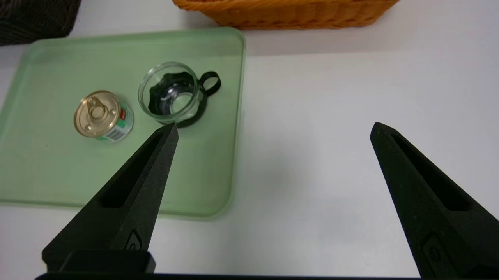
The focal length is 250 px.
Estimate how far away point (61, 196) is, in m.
0.34
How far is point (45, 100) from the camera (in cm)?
39.4
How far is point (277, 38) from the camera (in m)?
0.36
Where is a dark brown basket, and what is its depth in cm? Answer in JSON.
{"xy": [35, 20], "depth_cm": 37.5}
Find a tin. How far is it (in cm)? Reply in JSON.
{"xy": [103, 119], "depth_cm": 32.3}
